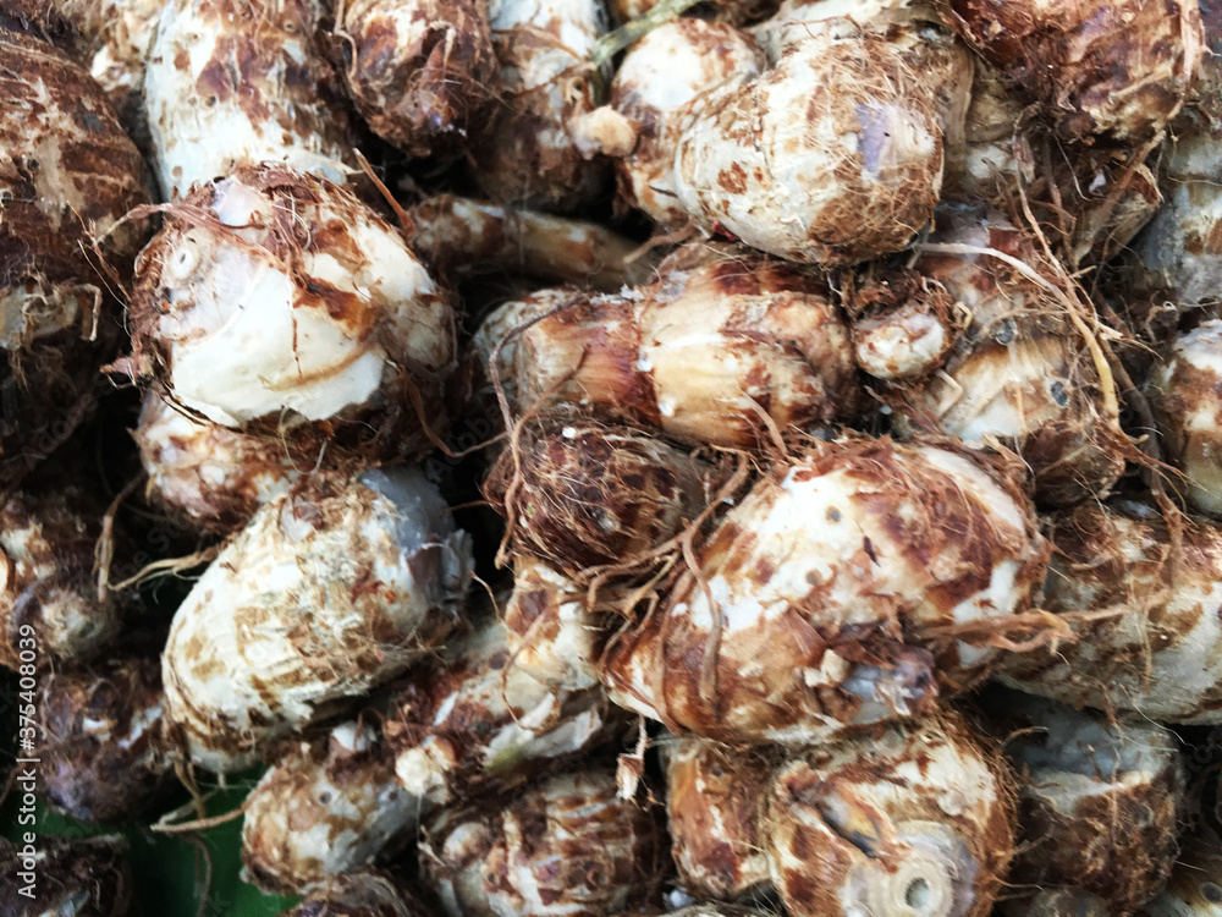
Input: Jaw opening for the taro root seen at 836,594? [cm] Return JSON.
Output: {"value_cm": 5.4}
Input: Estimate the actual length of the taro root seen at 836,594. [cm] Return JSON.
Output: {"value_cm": 9.0}
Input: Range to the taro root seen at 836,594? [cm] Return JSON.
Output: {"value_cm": 22.9}
